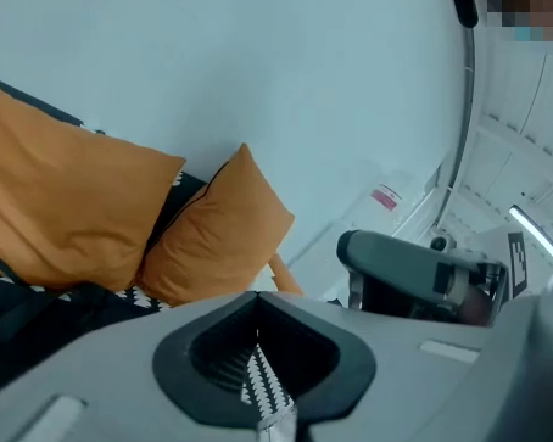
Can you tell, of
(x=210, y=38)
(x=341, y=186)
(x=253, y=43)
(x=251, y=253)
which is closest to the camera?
(x=210, y=38)

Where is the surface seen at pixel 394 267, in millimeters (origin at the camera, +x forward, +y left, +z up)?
(110, -76, -31)

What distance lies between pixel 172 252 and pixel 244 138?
16.04 inches

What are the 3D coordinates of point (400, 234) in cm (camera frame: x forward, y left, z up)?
(337.9, -246.2, -29.9)

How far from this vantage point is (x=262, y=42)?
373mm

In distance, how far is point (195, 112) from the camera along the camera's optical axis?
42.0 centimetres

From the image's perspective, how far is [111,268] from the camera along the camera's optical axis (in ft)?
1.053

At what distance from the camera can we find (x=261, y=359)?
52.5 cm

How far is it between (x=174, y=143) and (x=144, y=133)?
0.089 metres

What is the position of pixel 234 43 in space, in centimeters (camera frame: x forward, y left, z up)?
(34.5, 9.8, 46.2)

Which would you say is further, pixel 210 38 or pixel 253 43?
pixel 253 43

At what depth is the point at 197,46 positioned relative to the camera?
312 mm

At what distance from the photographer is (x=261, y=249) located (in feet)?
2.090

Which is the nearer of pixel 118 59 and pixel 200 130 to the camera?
pixel 118 59

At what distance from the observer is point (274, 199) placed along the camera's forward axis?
2.104 ft

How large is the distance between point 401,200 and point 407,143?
0.467 meters

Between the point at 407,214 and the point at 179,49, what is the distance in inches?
51.45

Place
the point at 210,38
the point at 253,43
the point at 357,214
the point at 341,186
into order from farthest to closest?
the point at 357,214, the point at 341,186, the point at 253,43, the point at 210,38

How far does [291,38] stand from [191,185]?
1.793 ft

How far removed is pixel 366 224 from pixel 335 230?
19.0 cm

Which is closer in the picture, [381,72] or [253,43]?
[253,43]

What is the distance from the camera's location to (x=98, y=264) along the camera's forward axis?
292 mm

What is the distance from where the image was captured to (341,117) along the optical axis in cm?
68.2
